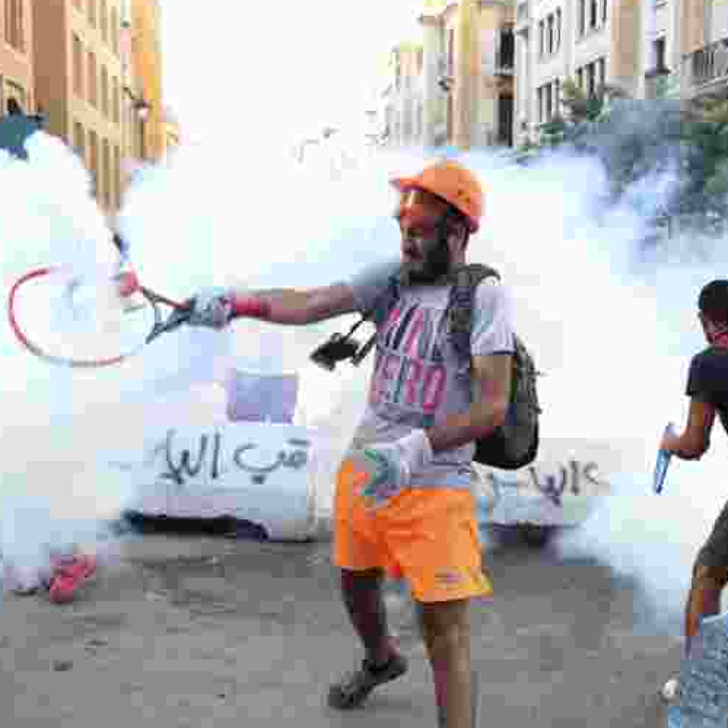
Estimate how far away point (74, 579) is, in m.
5.141
